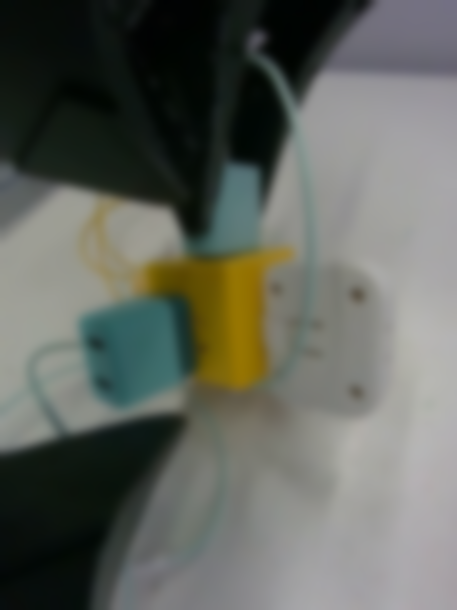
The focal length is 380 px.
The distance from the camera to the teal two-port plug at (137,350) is 15.1 centimetres.
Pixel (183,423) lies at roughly 14.1 centimetres from the camera.
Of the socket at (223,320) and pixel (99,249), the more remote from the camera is pixel (99,249).
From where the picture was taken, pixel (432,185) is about 34.4 centimetres away.
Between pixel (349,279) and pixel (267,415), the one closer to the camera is pixel (349,279).
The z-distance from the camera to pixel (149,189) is 13.1 centimetres.
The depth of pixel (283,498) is 18.6 centimetres.
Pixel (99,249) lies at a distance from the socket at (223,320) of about 20.5 centimetres.
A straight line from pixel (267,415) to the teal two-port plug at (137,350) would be 9.8 centimetres long.
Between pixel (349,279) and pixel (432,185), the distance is 28.2 centimetres.
